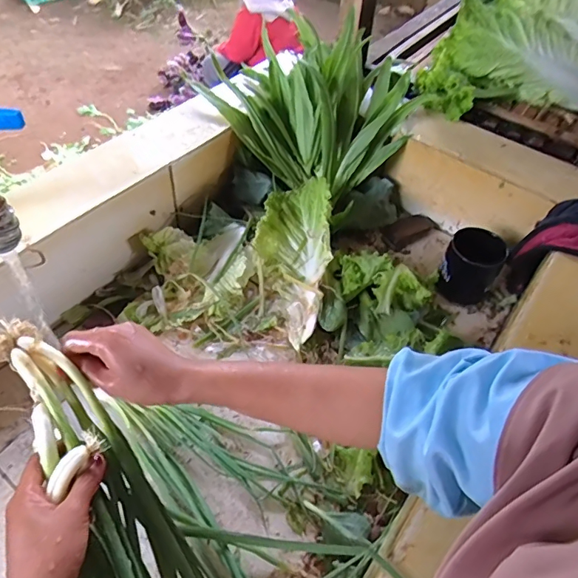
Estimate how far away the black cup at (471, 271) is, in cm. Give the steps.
Edge pixels: (488, 230), (452, 302)
Actual size ~ 12.6 cm
Apparent size = sqrt((488 - 452)**2 + (302 - 230)**2) = 80 px
Focal length ~ 470 px
Depth = focal length * actual size / apparent size = 470 * 12.6 / 80 = 74.0 cm
